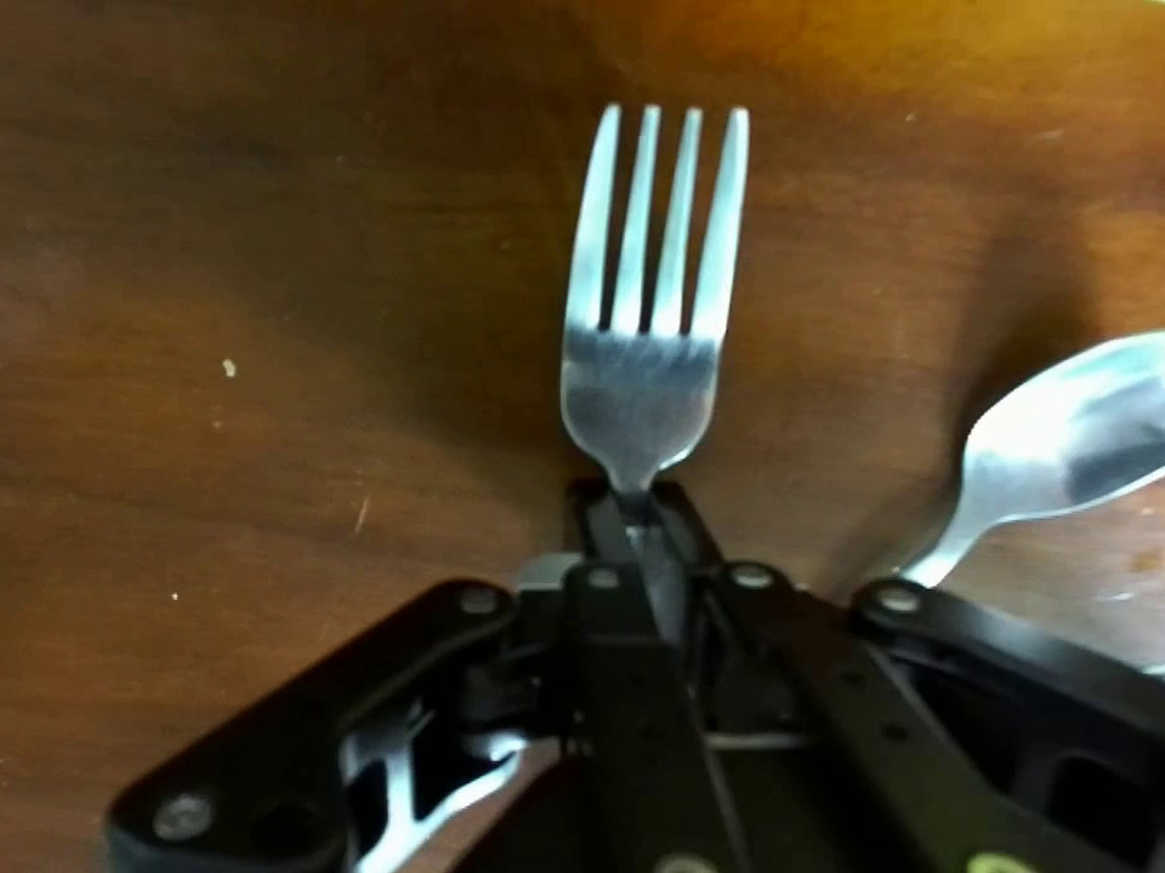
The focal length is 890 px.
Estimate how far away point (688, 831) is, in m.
0.073
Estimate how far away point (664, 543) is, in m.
0.149
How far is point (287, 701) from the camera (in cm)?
10.1
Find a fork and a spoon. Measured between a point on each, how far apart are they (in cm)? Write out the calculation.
Fork: at (642, 388), depth ≈ 16.4 cm
Spoon: at (1101, 427), depth ≈ 16.6 cm
Offset in the image plane ≈ 8.6 cm
Depth offset = 16.6 − 16.4 = 0.2 cm
Total distance = √(offset in the image plane² + depth offset²) = √(8.6² + 0.2²) = 8.6 cm
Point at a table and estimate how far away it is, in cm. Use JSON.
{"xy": [50, 303], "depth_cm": 17.4}
